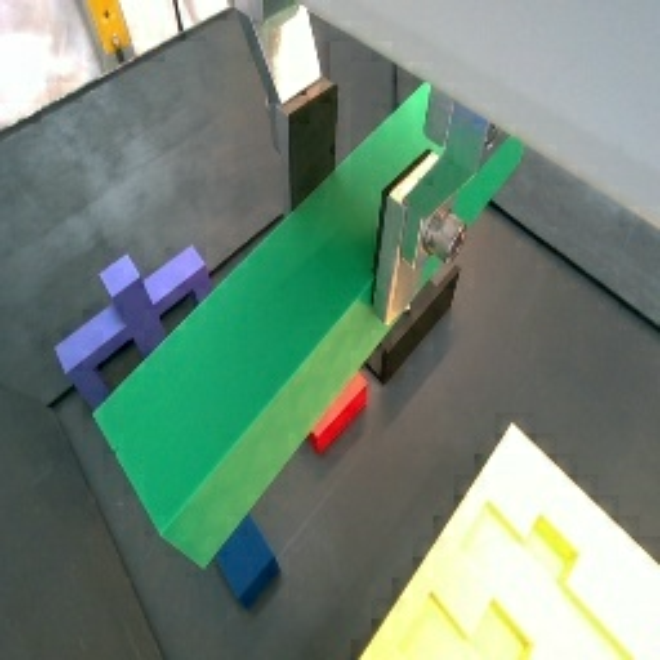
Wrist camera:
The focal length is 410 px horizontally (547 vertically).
Give me the range from the camera to the board at x=529, y=568. Answer in m. -> The camera is 0.304 metres from the board at x=529, y=568.
Measure how far the blue cross-shaped bar at x=130, y=310 and the board at x=529, y=568 are from each other. Answer in m. -> It comes to 0.389 metres.
Compute the depth of the blue cross-shaped bar at x=130, y=310 in camera coordinates. Answer in m. -> Maybe 0.395 metres.
Which lies at the greater depth: the point at x=563, y=449 or the point at x=442, y=253? -> It's the point at x=563, y=449.
